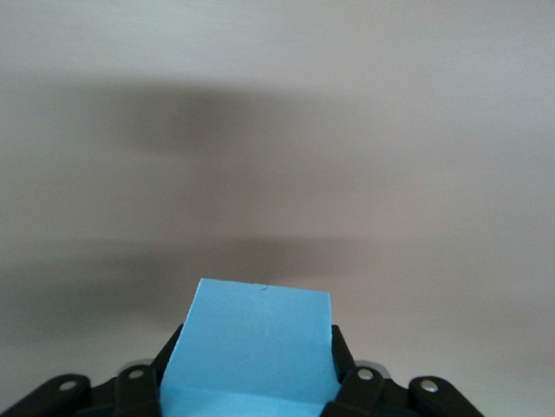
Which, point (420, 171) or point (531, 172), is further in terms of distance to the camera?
point (531, 172)

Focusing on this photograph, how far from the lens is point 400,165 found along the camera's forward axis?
23.0cm

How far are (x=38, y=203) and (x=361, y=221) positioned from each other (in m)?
0.202

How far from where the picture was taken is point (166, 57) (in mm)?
169

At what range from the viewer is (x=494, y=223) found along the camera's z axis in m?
0.278

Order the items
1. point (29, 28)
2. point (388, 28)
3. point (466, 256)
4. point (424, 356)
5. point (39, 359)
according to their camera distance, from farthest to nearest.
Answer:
point (424, 356) > point (466, 256) > point (39, 359) > point (388, 28) > point (29, 28)

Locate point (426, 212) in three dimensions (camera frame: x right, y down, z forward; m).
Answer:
(0.111, 0.000, 0.255)

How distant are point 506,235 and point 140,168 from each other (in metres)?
0.295

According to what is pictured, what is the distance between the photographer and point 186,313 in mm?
241

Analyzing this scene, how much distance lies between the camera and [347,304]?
0.277 meters

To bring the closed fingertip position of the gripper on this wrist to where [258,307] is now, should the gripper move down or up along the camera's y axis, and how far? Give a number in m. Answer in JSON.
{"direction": "up", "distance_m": 0.022}

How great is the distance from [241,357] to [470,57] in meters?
0.218

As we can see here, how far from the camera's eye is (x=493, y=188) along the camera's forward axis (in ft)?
0.855

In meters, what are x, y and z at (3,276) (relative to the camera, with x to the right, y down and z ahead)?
(-0.164, 0.038, 0.198)

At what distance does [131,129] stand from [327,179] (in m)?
0.121

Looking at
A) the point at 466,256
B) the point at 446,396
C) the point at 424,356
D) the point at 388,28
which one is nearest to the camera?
the point at 446,396

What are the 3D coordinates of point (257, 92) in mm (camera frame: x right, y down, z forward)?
(-12, -67, 187)

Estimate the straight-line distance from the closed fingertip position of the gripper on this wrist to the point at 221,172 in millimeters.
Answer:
97

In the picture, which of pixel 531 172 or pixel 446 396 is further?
pixel 531 172

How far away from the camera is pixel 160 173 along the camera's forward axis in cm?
19.4

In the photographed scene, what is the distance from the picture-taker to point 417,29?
0.193 m

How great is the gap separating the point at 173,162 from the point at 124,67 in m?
0.054

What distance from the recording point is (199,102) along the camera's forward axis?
0.182 metres

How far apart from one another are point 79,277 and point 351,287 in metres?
0.194

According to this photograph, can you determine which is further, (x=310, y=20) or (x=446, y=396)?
(x=310, y=20)

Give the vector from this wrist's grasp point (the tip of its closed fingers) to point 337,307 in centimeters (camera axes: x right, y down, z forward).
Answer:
(5.8, 1.6, 11.2)

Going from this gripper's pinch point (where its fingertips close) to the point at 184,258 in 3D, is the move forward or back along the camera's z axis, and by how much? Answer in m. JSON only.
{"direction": "forward", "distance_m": 0.057}
